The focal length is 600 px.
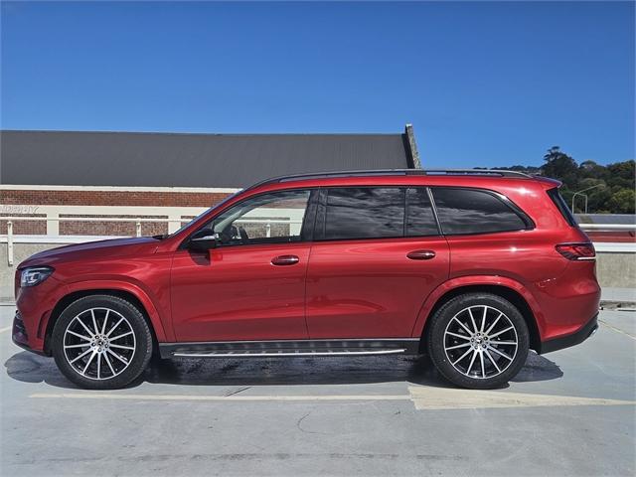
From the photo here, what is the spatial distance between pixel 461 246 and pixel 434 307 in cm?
57

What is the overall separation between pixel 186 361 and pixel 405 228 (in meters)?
2.77

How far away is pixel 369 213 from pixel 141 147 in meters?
29.4

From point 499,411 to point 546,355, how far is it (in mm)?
2271

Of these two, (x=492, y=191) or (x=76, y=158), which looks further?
(x=76, y=158)

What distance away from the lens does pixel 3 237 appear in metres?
12.4

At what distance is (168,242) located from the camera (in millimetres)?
5211

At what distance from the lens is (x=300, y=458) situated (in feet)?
12.4

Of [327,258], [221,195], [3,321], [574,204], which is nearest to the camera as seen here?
[327,258]

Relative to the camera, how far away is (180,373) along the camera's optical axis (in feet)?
19.2

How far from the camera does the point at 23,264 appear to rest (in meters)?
5.42

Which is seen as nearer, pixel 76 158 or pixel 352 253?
pixel 352 253

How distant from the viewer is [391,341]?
5.14 metres

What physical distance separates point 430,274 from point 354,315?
28.7 inches

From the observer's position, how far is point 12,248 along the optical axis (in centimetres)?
1216

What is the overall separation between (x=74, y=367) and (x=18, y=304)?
750 mm

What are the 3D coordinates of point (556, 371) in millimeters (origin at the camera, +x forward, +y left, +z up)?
(5957, -2354, -1312)

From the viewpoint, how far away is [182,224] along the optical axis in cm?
1340

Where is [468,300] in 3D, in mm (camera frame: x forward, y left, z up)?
(5070, -1268, -523)

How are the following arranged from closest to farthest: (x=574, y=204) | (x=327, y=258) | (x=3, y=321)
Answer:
(x=327, y=258)
(x=3, y=321)
(x=574, y=204)

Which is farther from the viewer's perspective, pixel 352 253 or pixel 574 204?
pixel 574 204

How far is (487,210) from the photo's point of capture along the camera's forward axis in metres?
5.26

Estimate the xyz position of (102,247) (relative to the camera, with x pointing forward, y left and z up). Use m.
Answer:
(5.36, 1.91, -0.08)
